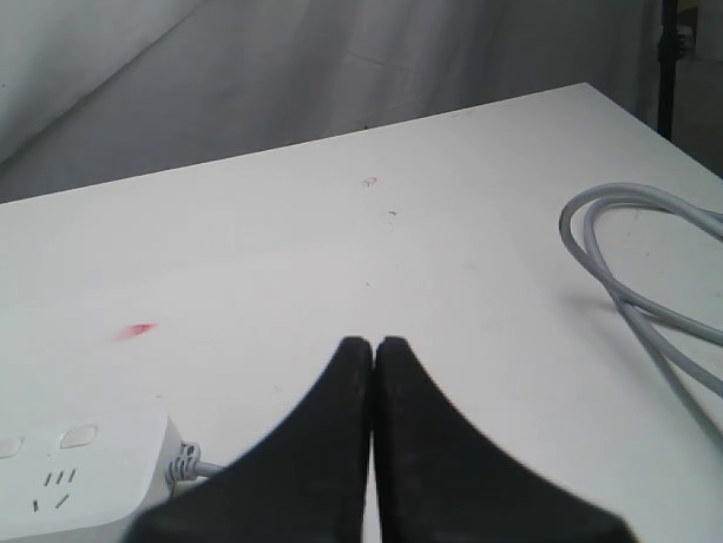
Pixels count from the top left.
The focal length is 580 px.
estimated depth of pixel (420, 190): 0.54 m.
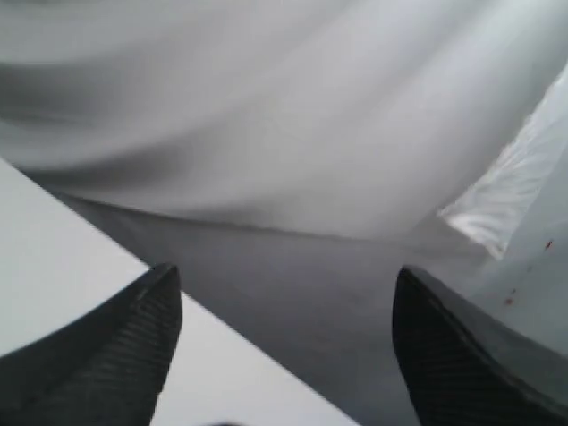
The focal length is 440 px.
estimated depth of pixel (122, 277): 0.67 m.
